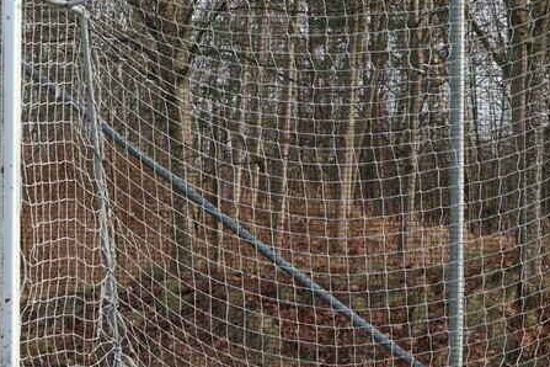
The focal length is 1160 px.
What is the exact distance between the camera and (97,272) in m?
7.09

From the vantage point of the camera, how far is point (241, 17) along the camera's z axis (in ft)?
25.8

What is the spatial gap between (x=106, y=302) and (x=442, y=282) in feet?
6.61

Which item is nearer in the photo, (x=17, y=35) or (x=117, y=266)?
(x=17, y=35)

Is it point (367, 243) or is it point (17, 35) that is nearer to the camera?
point (17, 35)

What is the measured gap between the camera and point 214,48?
7.76 metres

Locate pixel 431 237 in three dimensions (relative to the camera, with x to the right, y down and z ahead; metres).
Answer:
(0.99, 0.34, 7.31)

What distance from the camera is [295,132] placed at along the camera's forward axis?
792cm

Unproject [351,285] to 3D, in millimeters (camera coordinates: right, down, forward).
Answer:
(498, 663, 7560)

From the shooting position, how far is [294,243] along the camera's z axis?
7.53 m

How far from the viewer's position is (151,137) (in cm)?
767

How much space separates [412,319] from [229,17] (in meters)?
2.35

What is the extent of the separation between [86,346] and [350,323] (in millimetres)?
1652

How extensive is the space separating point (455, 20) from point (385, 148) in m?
0.99

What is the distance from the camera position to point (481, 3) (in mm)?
7206

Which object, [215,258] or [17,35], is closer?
[17,35]

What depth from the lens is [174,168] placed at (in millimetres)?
7675

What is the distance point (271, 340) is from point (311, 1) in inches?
93.4

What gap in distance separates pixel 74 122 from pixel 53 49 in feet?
1.60

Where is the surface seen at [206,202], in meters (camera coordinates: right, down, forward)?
(-0.44, 0.12, 7.46)

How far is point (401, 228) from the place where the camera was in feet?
24.2
